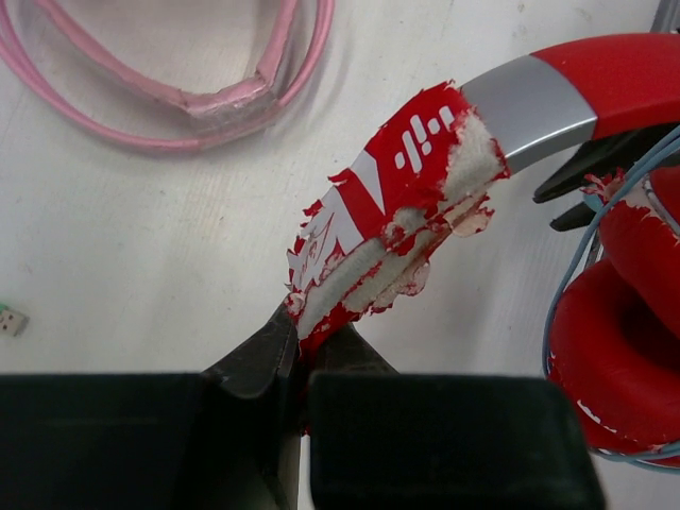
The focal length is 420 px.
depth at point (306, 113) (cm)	27.0
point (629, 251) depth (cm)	12.4
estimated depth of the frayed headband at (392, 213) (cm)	7.5
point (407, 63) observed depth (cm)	28.1
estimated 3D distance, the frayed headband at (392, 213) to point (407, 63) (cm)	24.4
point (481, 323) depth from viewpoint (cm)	29.9
